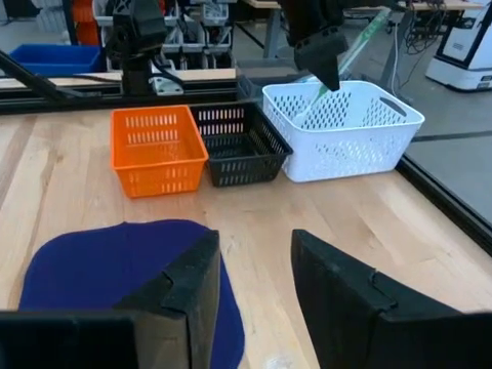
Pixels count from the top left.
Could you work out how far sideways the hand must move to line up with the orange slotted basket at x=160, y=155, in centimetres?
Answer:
10.3 centimetres to the left, roughly.
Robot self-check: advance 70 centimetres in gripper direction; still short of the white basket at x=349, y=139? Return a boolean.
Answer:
false
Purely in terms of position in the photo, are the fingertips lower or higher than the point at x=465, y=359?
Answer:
In the photo, the fingertips appear higher than the point at x=465, y=359.
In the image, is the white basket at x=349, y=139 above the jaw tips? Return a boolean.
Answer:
True.
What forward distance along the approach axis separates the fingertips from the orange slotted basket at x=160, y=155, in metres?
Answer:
Approximately 0.382 metres.
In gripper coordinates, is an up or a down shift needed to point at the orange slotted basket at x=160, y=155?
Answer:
Shift down.
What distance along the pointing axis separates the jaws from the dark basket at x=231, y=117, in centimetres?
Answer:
Close to 43.5 centimetres.
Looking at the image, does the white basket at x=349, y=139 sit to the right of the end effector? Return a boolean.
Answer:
true
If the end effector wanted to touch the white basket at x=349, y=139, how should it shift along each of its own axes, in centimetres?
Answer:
Move the gripper 14.8 centimetres to the right, 3.6 centimetres down and 31.3 centimetres forward.
